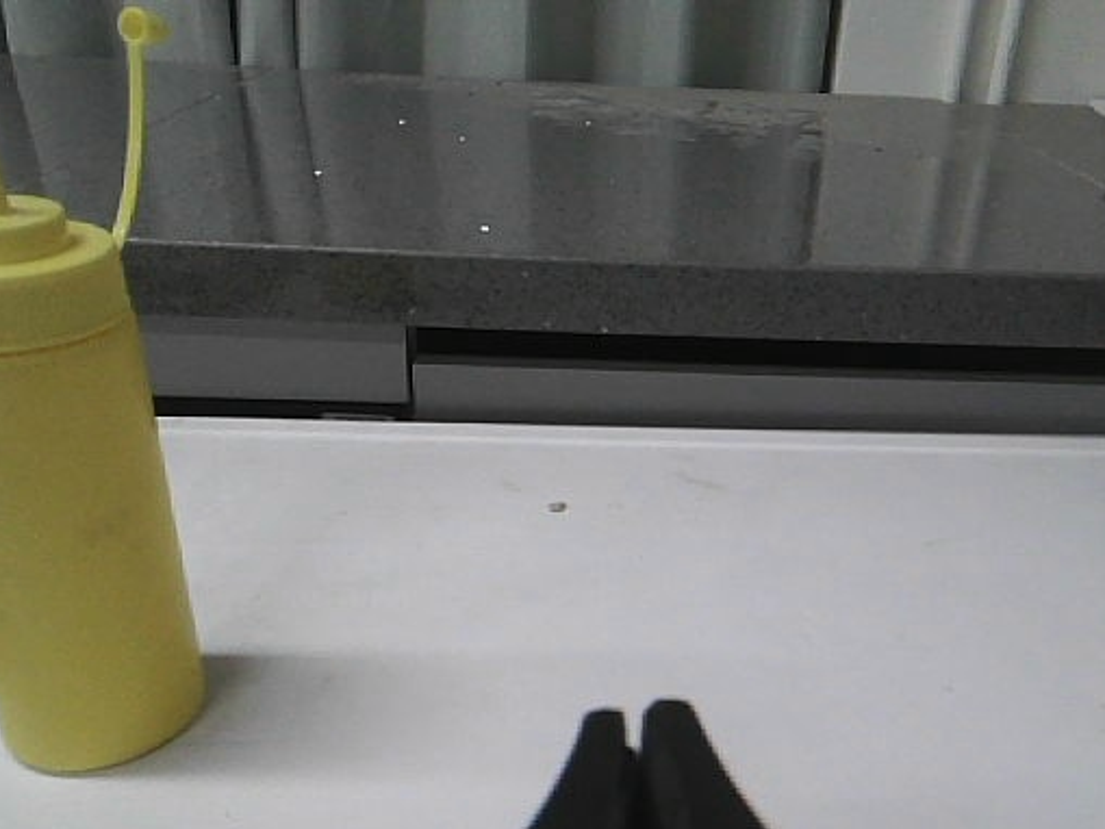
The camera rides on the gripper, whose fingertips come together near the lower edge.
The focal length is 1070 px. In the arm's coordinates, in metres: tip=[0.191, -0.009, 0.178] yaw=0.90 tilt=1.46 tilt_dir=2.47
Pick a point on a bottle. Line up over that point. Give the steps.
Bottle: pixel (66, 569)
Spot straight below the gripper: below the picture
Offset right in the picture ≈ -0.168 m
Offset up in the picture ≈ 0.176 m
Picture right, in the arm's axes = (cos(yaw), sin(yaw)) = (cos(0.90), sin(0.90)) = (0.622, 0.783)
Picture up, in the arm's axes = (-sin(yaw), cos(yaw)) = (-0.783, 0.622)
Move = offset right × picture right + offset up × picture up = -0.168 × (0.622, 0.783) + 0.176 × (-0.783, 0.622) = (-0.242, -0.022) m
New position = tip + move = (0.191, -0.009) + (-0.242, -0.022) = (-0.051, -0.031) m
Length of the move = √((-0.242)² + (-0.022)²) = 0.243 m
Lined up before the move (within 0.02 m)? 0.243 ≥ 0.02, so no
